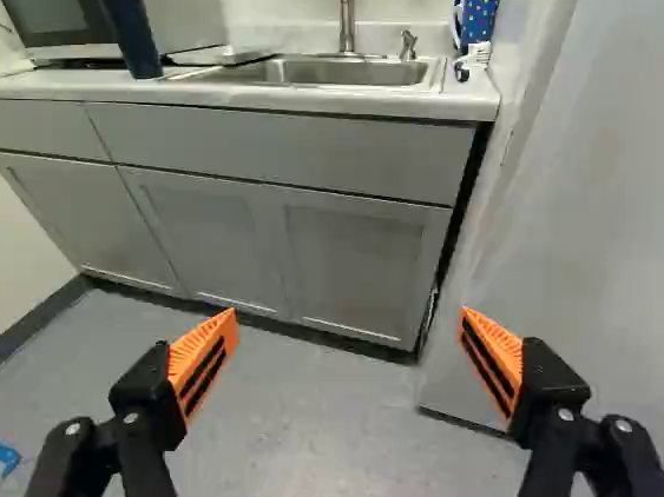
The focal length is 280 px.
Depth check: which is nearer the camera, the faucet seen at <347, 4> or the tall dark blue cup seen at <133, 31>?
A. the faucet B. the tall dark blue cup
B
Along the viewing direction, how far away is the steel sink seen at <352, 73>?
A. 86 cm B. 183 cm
A
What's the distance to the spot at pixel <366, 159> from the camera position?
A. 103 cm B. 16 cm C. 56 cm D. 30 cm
C
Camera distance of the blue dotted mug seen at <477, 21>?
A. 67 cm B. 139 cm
A
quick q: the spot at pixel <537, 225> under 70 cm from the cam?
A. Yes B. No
A
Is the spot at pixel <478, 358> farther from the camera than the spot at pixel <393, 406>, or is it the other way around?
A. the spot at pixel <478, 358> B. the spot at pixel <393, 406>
B
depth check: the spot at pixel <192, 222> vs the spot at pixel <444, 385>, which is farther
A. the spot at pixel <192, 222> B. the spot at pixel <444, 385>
A
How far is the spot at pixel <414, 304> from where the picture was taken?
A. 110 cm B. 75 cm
B
